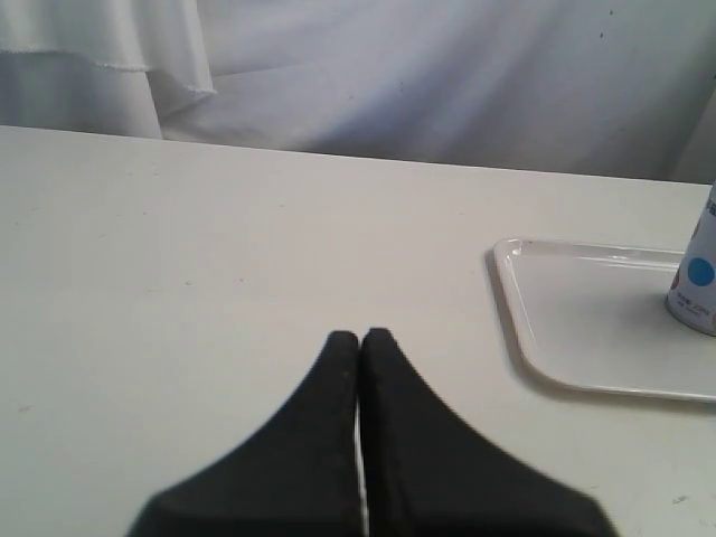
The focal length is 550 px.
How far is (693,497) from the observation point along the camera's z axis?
0.313 metres

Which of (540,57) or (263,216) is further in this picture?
(540,57)

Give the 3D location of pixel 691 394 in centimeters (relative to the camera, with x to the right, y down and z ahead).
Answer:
(22.5, 10.1, 37.3)

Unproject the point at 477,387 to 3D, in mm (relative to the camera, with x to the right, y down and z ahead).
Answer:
(83, 98, 377)

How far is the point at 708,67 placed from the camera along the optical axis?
2.625ft

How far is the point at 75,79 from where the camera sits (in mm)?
816

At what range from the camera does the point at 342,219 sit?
0.571 meters

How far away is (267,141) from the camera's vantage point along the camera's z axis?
898 mm

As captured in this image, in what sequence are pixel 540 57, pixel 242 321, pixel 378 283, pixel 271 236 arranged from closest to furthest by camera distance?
pixel 242 321 → pixel 378 283 → pixel 271 236 → pixel 540 57

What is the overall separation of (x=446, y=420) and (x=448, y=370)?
31.6 cm

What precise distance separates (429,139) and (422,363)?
0.545 meters

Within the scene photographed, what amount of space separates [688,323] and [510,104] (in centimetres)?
48.7

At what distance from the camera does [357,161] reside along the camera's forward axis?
708 mm

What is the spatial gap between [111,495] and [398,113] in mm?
678

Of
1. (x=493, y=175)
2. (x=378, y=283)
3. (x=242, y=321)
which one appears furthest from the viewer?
(x=493, y=175)

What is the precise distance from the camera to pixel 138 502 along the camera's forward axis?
0.296 meters

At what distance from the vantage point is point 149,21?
0.784 meters

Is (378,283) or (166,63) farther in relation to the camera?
(166,63)

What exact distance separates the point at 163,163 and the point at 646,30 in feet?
2.241

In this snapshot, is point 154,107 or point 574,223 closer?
point 574,223

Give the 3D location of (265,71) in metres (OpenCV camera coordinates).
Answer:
(-0.138, -0.263, 0.842)

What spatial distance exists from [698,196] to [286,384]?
0.556m

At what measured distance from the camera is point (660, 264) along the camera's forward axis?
52.3 cm
